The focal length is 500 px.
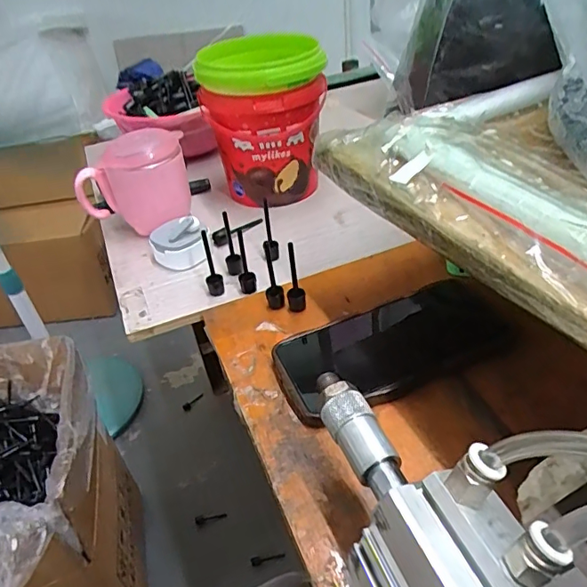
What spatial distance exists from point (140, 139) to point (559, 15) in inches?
14.42

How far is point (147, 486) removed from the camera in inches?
44.20

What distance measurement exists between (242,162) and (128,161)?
0.117 m

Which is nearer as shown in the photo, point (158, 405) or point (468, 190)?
point (468, 190)

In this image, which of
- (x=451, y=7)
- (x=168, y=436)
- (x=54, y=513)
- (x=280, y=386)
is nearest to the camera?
(x=280, y=386)

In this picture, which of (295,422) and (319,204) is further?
(319,204)

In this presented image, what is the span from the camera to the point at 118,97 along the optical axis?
0.710 m

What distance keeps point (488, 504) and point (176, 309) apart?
321mm

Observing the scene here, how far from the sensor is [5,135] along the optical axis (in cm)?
152.2

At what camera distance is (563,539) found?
0.158 meters

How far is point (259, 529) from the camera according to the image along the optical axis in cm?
98.4

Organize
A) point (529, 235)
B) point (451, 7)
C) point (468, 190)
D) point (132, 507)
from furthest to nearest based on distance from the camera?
1. point (132, 507)
2. point (451, 7)
3. point (468, 190)
4. point (529, 235)

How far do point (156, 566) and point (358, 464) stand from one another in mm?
920

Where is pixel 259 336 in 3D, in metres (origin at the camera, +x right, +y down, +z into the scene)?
(-0.027, 0.034, 0.402)

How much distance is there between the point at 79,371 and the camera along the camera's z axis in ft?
2.610

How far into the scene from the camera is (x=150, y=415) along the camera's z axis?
128.0cm

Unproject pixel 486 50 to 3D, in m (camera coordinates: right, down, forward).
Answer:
(0.156, -0.197, 0.408)

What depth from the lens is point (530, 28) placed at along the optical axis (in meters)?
0.391

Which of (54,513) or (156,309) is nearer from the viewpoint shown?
(156,309)

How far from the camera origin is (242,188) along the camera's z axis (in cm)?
56.3

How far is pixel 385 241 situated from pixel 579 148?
0.251m

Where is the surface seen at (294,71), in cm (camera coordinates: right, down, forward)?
(0.1, -21.2, 48.2)

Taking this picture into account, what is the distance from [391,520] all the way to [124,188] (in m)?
0.431
